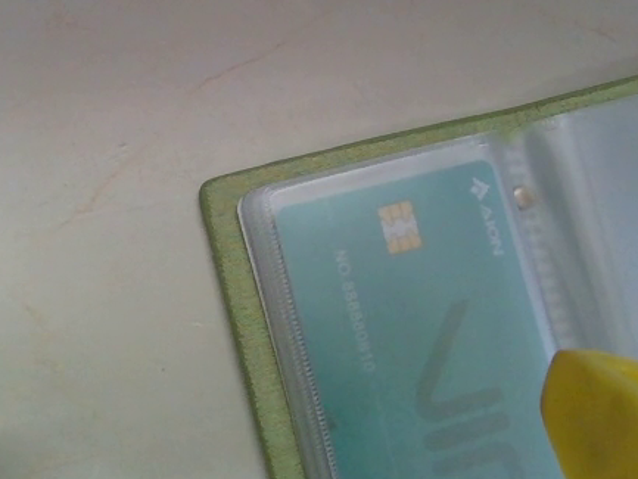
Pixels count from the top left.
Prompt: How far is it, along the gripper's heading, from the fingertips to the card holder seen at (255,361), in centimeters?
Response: About 3.0 centimeters.

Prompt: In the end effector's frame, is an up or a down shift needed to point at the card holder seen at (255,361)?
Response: Down.

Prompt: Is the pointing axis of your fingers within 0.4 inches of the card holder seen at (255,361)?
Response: No

